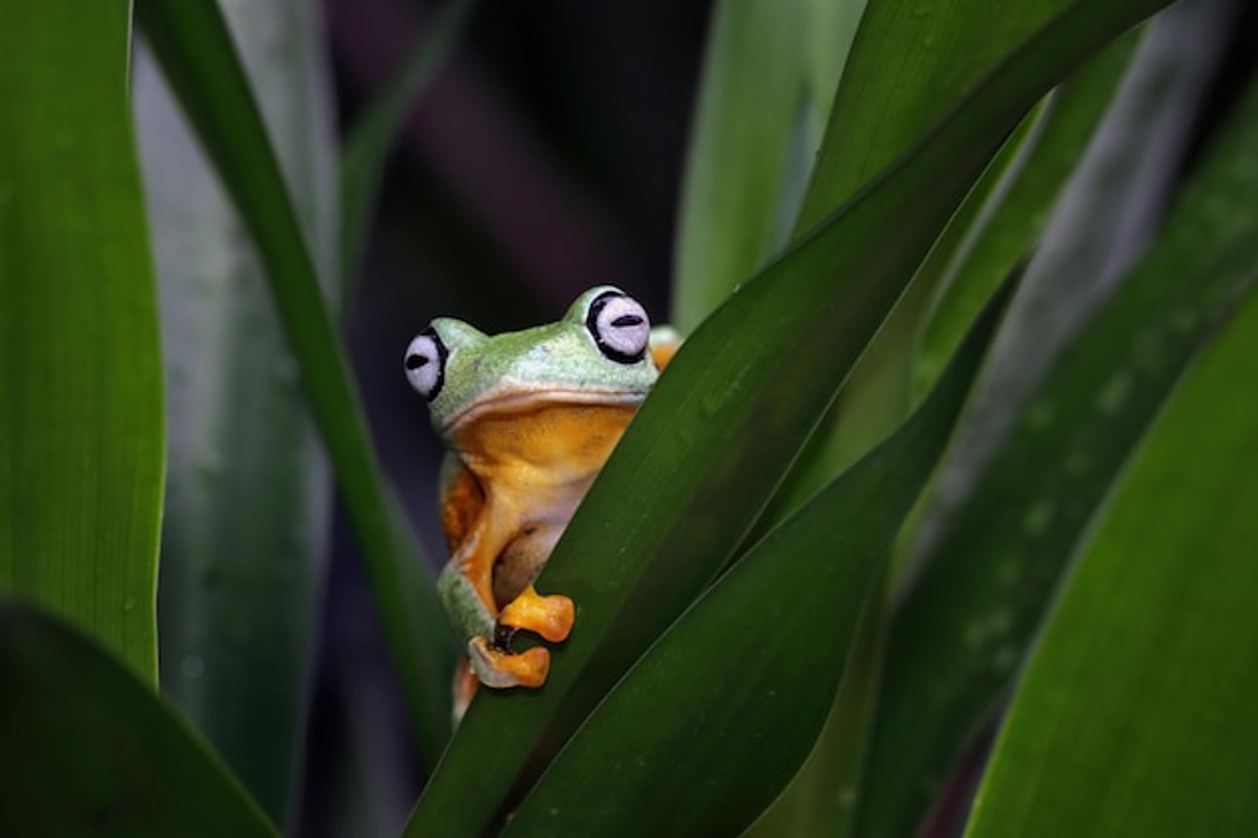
what depth is the frog at (525, 463) at
The frog at (525, 463) appears at a camera distance of 215 millimetres.
